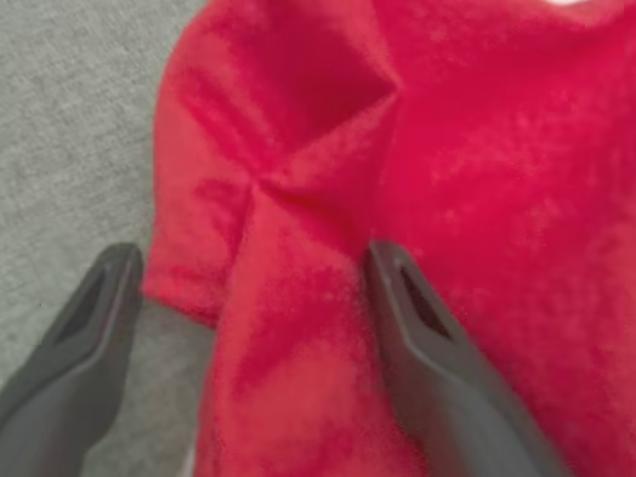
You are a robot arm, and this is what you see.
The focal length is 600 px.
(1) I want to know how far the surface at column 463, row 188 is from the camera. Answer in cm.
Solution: ~10.4 cm
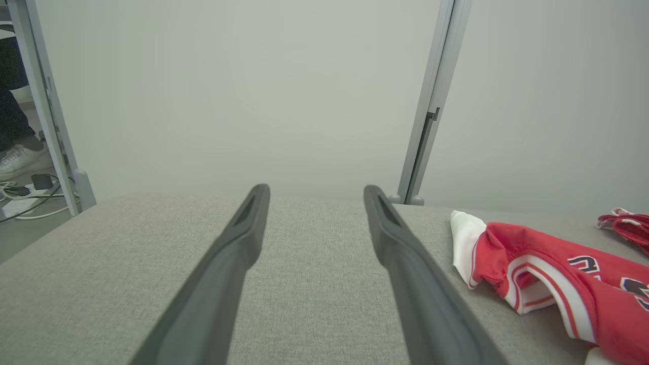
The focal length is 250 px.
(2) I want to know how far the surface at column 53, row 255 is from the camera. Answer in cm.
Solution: ~26.7 cm
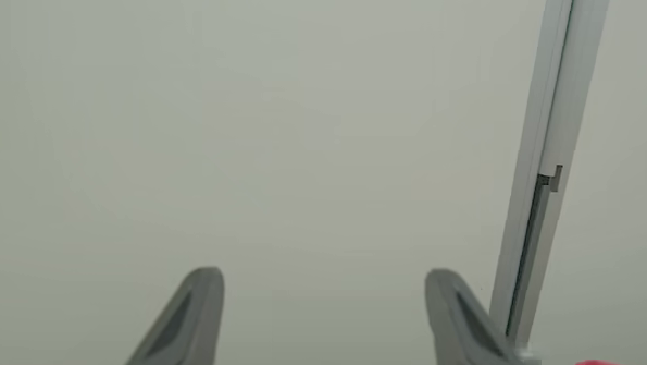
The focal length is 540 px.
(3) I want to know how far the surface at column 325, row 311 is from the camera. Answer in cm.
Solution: ~69.5 cm
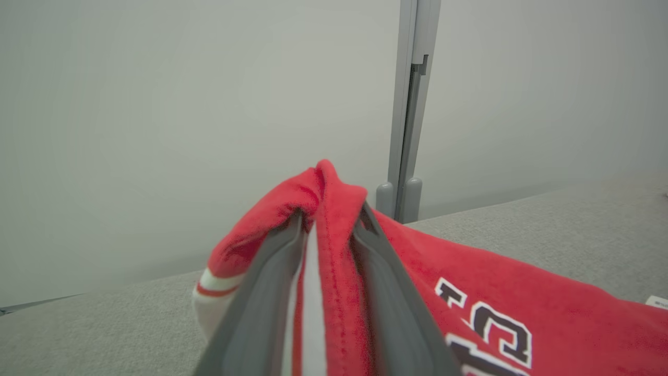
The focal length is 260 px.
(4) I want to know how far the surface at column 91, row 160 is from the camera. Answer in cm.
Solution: ~41.7 cm
